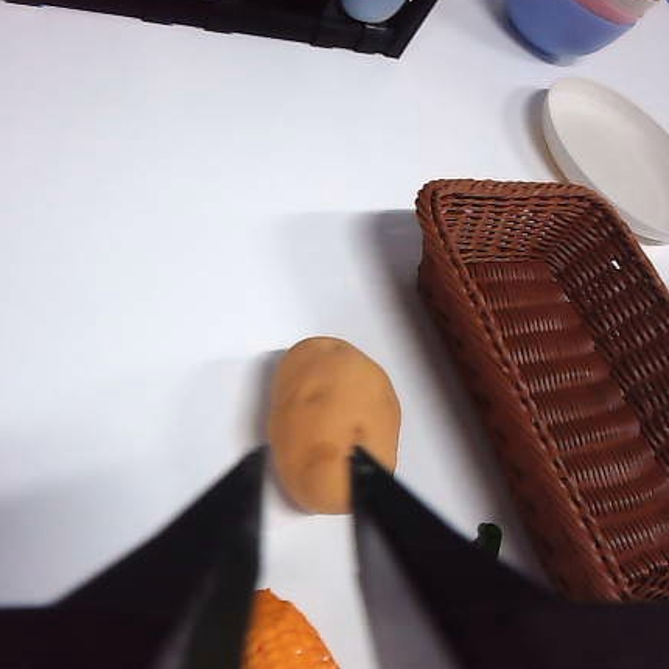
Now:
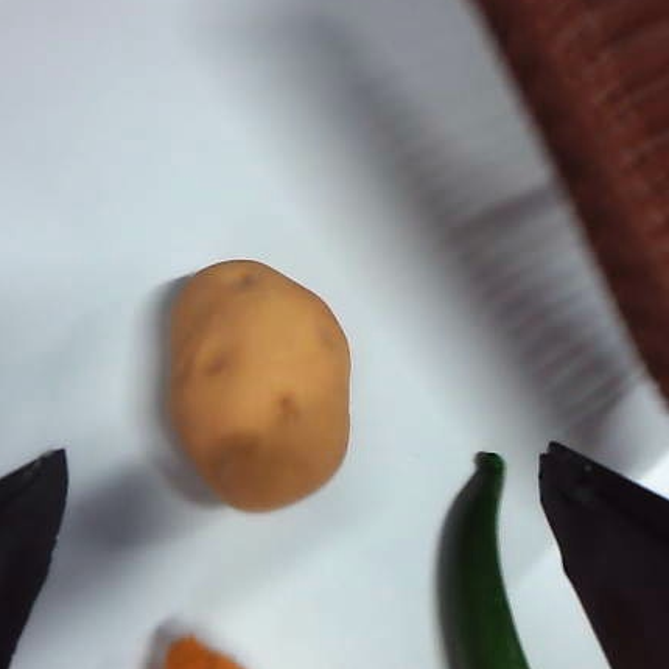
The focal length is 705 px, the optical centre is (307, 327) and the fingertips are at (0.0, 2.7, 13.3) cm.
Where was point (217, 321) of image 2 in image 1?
[316, 368]
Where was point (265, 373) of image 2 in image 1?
[347, 407]
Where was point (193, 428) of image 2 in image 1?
[293, 438]
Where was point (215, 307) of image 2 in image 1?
[316, 359]
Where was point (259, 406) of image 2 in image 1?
[341, 429]
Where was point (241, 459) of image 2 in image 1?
[324, 465]
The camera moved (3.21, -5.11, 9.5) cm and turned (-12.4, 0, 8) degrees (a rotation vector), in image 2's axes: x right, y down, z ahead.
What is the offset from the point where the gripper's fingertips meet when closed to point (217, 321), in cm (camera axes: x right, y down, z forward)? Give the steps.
In image 1: (316, 368)
Lens distortion: small
Without the rotation = (316, 368) rotated by (12.4, 0, -8) degrees = (311, 213)
Disparity in y = 213 − 321 = -108 px
Pixels from centre = 213 − 327 = -114 px
Depth = (focal length × move down − pixels from centre × move ahead) ÷ disparity = (705 × (-5.11) − (-114) × 9.5) ÷ (-108) = (-3602.55 − (-1083)) ÷ (-108) = -2519.55 ÷ (-108) = 23.3 cm
Right of the camera = (x − centre x) × depth ÷ focal length = (217 − 307) × 23.3 ÷ 705 = -3.0 cm
Down from the camera = (y − centre y) × depth ÷ focal length = (321 − 327) × 23.3 ÷ 705 = -0.2 cm
From the fingertips = (right, down, depth) − fingertips = (-3.0, -0.2, 23.3) − (0.0, 2.7, 13.3) = (-3.0, -2.9, 10.0) cm
Between the fingers? no
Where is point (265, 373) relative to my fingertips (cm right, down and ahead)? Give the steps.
In image 1: (347, 407)
Lens distortion: small
Without the rotation = (347, 407) rotated by (12.4, 0, -8) degrees = (347, 248)
Disparity in y = 248 − 373 = -125 px
Pixels from centre = 248 − 327 = -79 px
Depth = (focal length × move down − pixels from centre × move ahead) ÷ disparity = (705 × (-5.11) − (-79) × 9.5) ÷ (-125) = (-3602.55 − (-750.5)) ÷ (-125) = -2852.05 ÷ (-125) = 22.8 cm
Right of the camera = (x − centre x) × depth ÷ focal length = (265 − 307) × 22.8 ÷ 705 = -1.4 cm
Down from the camera = (y − centre y) × depth ÷ focal length = (373 − 327) × 22.8 ÷ 705 = 1.5 cm
From the fingertips = (right, down, depth) − fingertips = (-1.4, 1.5, 22.8) − (0.0, 2.7, 13.3) = (-1.4, -1.2, 9.5) cm
Between the fingers? no
